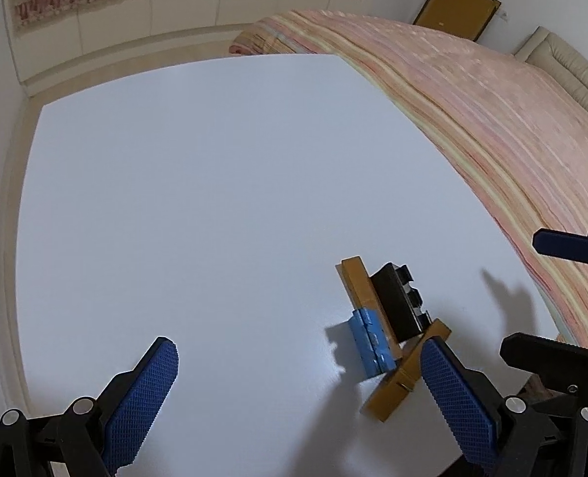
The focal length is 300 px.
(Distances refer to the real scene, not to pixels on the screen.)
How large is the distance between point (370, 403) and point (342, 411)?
0.014 m

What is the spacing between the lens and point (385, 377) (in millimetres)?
135

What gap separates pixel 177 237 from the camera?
0.157 meters

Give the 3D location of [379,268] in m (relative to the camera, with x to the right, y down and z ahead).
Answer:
(0.049, 0.017, 0.170)

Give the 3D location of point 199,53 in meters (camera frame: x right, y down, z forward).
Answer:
(-0.468, -0.925, 1.245)

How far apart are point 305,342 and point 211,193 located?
102 mm

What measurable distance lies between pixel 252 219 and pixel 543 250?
19.5 centimetres

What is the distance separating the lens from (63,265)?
0.435 feet

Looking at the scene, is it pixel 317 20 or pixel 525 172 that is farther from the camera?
pixel 317 20

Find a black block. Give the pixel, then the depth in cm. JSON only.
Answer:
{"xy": [399, 302], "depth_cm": 14.6}

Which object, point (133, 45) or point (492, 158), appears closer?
point (492, 158)

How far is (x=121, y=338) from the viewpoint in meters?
0.122

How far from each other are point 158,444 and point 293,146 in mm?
202

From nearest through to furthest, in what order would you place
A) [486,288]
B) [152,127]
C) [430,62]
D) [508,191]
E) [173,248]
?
1. [173,248]
2. [486,288]
3. [152,127]
4. [508,191]
5. [430,62]

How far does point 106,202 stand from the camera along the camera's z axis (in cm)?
15.9

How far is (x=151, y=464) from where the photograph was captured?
0.093 m

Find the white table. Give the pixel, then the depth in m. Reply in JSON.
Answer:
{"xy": [208, 201], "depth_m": 0.173}

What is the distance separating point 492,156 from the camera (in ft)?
1.449

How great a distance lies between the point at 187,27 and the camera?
46.23 inches
